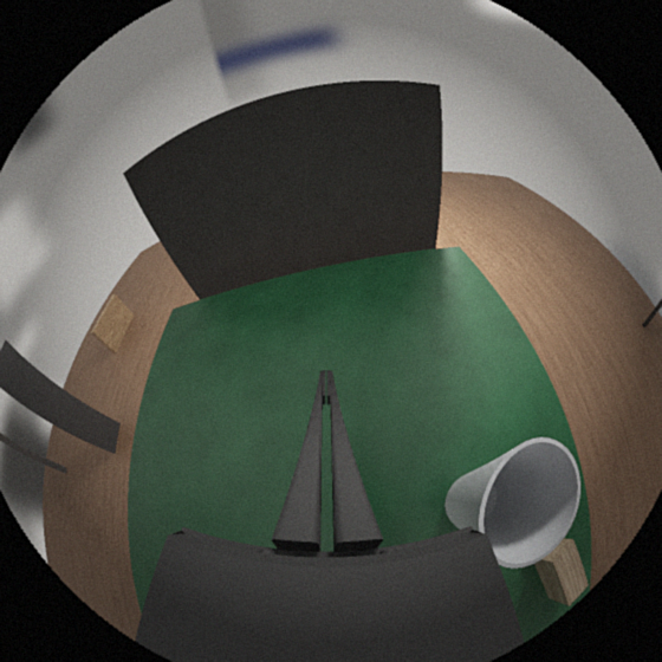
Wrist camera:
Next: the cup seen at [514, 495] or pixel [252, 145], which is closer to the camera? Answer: the cup seen at [514, 495]
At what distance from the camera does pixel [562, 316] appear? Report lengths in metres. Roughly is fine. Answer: approx. 1.14 m
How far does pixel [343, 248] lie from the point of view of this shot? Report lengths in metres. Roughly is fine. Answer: approx. 0.51 m
